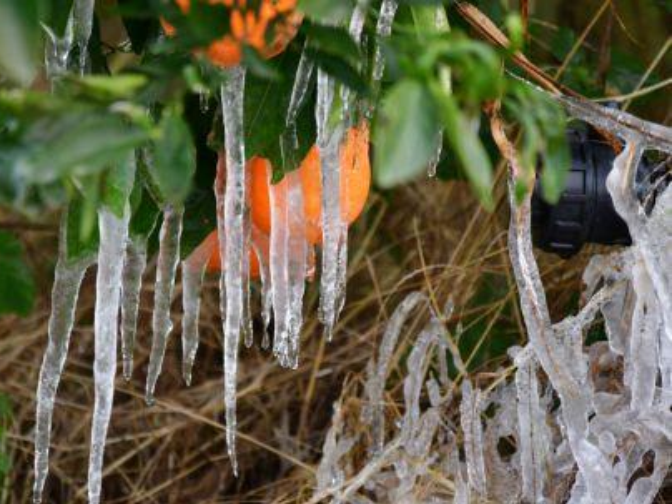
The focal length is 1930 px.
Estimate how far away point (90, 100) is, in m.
0.93
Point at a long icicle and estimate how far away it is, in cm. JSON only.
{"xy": [232, 243], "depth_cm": 120.2}
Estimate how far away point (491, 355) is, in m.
1.62
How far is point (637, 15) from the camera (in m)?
1.77
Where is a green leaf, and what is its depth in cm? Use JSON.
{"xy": [75, 145], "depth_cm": 88.3}
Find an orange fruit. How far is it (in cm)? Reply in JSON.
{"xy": [315, 183], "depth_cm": 126.0}
